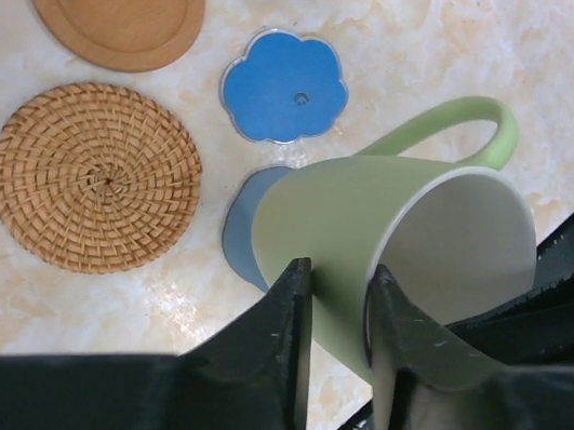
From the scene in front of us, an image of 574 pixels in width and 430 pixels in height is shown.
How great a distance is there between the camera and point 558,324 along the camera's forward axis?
0.486 feet

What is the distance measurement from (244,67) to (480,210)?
7.39 inches

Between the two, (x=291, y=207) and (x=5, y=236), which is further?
(x=5, y=236)

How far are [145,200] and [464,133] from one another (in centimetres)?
25.3

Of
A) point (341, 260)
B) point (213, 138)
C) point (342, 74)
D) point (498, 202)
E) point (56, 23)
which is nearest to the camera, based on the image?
point (341, 260)

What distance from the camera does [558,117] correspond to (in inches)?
16.26

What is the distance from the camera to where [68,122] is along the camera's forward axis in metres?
0.267

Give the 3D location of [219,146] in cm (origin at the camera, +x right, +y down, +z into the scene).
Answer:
(-4.1, -4.4, 30.3)

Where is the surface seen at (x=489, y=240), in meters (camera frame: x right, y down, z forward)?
(0.080, 0.010, 0.177)

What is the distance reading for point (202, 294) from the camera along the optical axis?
1.009ft

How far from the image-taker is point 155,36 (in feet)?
0.913

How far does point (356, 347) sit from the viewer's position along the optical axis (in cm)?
13.3

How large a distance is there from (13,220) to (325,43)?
0.217 meters

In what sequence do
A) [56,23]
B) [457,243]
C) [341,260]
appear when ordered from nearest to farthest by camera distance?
1. [341,260]
2. [457,243]
3. [56,23]

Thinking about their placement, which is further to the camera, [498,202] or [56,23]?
[56,23]

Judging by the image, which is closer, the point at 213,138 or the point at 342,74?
the point at 213,138

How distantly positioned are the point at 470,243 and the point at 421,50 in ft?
0.723

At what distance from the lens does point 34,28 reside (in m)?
0.263

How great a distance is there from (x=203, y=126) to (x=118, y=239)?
0.277ft

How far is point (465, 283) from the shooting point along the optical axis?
185 millimetres

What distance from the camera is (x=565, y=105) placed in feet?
1.365

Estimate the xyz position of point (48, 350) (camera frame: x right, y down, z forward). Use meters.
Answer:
(-0.134, 0.077, 0.279)

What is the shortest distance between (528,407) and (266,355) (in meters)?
0.053
